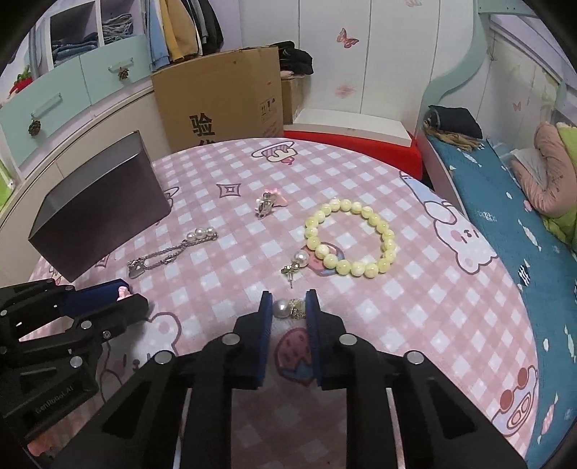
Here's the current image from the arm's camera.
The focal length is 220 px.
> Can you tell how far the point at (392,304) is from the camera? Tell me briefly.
Seen from the camera, the point at (392,304) lies at a depth of 125 millimeters.
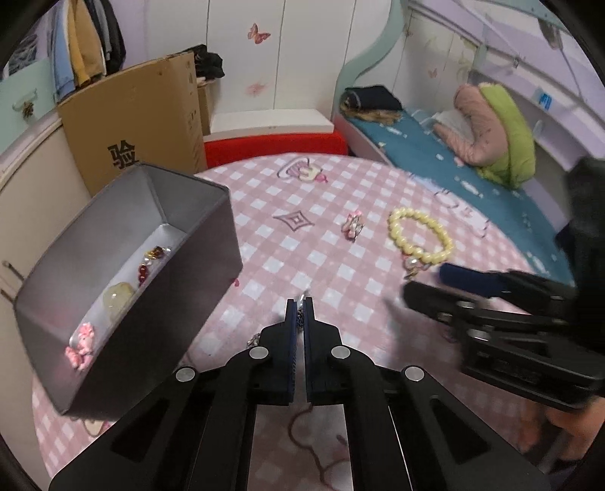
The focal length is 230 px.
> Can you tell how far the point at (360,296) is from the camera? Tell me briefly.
Seen from the camera, the point at (360,296) lies at a depth of 161 millimeters.
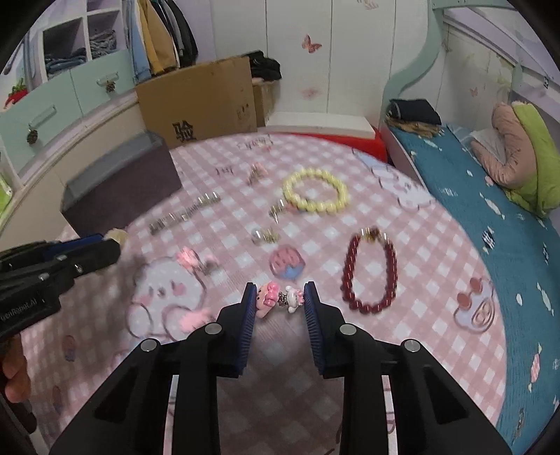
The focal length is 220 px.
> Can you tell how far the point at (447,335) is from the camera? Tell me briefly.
Seen from the camera, the point at (447,335) lies at a depth of 112 millimeters.
